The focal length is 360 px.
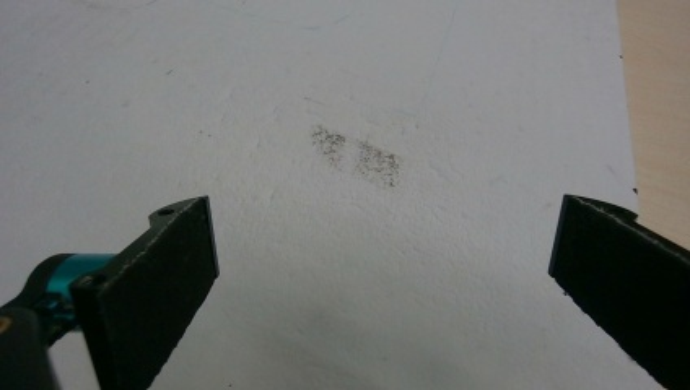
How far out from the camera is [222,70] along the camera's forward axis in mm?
216

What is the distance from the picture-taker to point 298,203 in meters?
0.17

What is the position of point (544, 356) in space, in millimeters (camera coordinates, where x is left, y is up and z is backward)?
(-79, -64, -138)

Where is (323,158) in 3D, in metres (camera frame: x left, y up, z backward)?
(0.011, 0.019, -0.184)

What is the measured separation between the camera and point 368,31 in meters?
0.25

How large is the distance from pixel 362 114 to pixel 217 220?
99mm

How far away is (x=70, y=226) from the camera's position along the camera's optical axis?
0.15 m

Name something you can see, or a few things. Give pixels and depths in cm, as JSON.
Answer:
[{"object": "mat", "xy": [350, 98], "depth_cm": 21.0}]

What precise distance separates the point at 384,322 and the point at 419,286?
2.2 centimetres

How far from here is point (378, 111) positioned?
20.6 cm

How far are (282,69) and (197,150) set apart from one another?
0.253 ft

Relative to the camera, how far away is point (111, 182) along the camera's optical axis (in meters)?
0.17

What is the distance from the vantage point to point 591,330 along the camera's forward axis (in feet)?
0.48

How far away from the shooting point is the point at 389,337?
138 mm

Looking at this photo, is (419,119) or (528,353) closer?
(528,353)

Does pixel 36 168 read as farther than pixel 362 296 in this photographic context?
Yes

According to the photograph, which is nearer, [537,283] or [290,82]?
[537,283]

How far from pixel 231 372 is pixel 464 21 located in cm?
27.2
